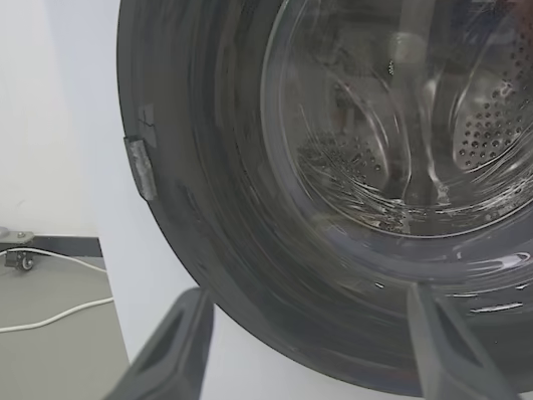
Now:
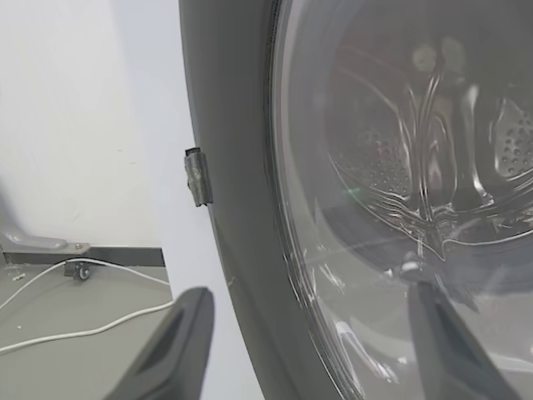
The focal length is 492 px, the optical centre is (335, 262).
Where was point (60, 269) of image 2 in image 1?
[1, 259]
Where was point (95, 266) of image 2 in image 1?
[39, 256]
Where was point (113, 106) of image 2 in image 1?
[59, 87]
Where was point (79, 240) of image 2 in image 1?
[22, 229]
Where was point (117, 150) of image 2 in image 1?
[63, 134]
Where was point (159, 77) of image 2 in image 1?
[92, 54]
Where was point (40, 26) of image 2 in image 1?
out of view
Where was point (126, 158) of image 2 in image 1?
[73, 142]
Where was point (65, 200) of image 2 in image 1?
[7, 186]
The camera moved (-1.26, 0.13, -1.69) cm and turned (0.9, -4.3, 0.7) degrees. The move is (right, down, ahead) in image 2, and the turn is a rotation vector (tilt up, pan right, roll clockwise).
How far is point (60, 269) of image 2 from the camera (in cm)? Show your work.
Same point in image 1: (1, 259)
Lens distortion: too large to triangulate
Depth ≈ 120.2 cm
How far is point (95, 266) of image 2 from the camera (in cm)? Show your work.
Same point in image 1: (39, 256)
Lens distortion: small
With the camera's turn undone = (39, 256) rotated by (-0.9, 4.3, -0.7) degrees = (87, 267)
Disparity in x = 87 − 95 = -8 px, too small to triangulate
Depth ≈ 121.0 cm
